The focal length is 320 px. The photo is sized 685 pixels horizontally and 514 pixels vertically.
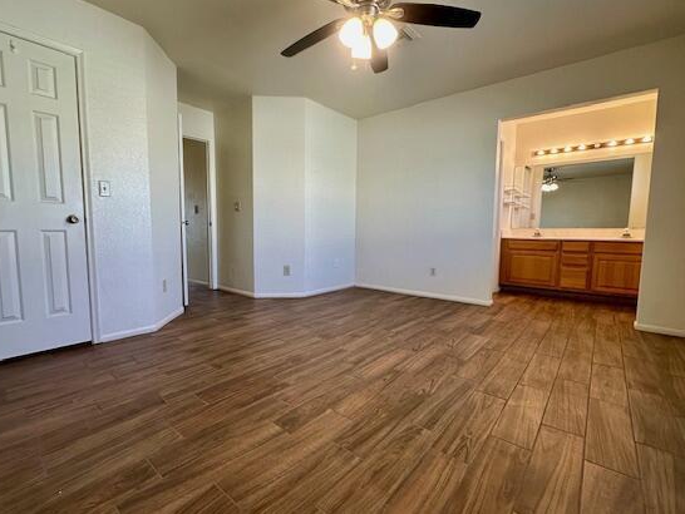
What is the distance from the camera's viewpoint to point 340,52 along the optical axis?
9.29ft

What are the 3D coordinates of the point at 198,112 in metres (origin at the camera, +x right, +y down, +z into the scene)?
(-1.92, -1.92, 4.11)

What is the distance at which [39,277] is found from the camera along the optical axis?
2067 mm

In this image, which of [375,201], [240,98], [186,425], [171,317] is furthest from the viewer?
[375,201]

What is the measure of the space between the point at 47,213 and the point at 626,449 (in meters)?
3.47

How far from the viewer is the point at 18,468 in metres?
1.13

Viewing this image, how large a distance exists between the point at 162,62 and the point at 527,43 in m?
3.18

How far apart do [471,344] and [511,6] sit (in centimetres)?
245

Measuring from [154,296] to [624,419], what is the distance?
10.7 feet

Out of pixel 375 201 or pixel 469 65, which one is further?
pixel 375 201

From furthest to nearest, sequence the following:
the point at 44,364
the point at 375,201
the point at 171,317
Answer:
the point at 375,201
the point at 171,317
the point at 44,364

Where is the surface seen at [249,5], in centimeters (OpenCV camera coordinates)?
(-67, -177, 221)

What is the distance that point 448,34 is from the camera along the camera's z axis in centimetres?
258

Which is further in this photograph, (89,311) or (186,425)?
(89,311)

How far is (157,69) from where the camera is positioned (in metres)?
2.71

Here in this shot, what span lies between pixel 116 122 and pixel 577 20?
11.7ft

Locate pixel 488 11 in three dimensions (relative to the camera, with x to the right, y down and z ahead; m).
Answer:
(1.03, -1.74, 2.34)

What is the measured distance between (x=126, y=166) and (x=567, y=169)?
5455 mm

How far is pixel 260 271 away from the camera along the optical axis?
402 centimetres

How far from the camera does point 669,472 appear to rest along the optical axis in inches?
50.4

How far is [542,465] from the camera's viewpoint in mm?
1284

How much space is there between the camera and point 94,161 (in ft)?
7.41
